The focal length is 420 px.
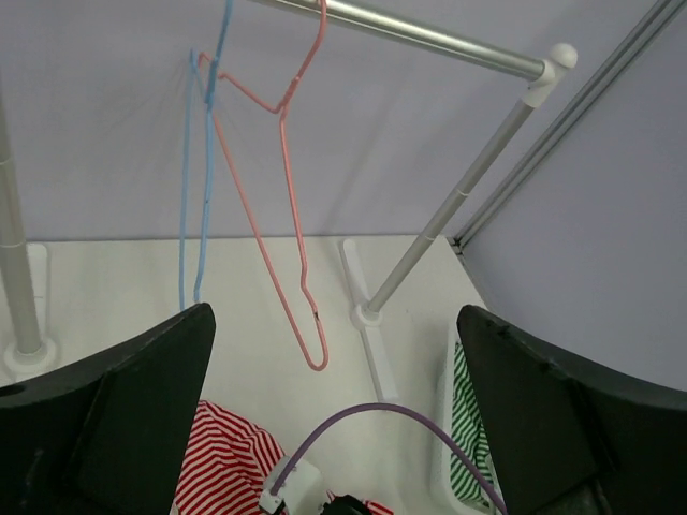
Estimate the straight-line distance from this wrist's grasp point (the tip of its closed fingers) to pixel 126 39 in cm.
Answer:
48.3

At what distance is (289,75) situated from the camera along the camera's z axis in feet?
1.87

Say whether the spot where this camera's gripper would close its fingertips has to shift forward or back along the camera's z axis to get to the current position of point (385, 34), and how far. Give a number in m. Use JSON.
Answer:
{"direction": "forward", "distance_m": 0.203}

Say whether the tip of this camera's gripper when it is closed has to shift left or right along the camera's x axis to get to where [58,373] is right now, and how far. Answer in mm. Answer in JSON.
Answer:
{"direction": "left", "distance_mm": 57}

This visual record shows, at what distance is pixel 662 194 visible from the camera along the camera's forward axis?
723 millimetres

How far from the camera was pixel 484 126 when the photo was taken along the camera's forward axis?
797mm

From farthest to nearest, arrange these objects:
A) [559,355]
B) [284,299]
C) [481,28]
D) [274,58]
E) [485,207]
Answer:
[485,207], [284,299], [481,28], [274,58], [559,355]

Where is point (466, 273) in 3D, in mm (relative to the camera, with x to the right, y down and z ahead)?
(297, 28, 1025)

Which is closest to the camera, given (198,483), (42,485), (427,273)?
(42,485)

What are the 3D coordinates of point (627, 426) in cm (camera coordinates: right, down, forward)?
(4.3, 2.5, 6.3)

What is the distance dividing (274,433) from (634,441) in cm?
61.2

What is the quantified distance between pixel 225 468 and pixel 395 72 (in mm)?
602

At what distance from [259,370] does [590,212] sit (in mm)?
705

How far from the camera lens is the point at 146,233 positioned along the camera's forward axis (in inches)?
28.50

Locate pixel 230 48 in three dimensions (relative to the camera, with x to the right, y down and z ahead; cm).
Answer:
(-14.2, -26.4, 51.4)

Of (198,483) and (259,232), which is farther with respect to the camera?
(259,232)

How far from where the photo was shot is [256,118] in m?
0.61

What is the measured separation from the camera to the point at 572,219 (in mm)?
864

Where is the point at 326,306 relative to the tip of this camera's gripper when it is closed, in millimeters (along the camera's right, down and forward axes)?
(-33, 66, 647)

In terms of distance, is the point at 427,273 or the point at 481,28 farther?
the point at 427,273

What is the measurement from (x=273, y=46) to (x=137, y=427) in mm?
540

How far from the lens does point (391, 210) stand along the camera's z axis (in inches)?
36.30

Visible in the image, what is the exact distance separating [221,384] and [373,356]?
26.2 cm

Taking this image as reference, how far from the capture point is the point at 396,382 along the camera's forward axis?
74.8 cm

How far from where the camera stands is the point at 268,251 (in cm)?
82.3

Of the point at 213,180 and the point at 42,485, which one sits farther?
the point at 213,180

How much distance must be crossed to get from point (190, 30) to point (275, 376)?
1.618ft
